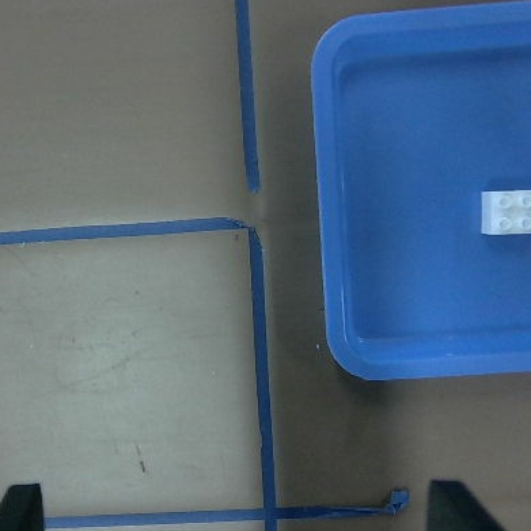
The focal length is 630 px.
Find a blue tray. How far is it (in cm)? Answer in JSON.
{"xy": [444, 105], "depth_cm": 48.0}
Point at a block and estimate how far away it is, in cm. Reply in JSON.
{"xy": [507, 209], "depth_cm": 46.6}
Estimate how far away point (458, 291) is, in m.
0.494
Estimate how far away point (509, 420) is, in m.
0.502
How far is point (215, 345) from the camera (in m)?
0.510
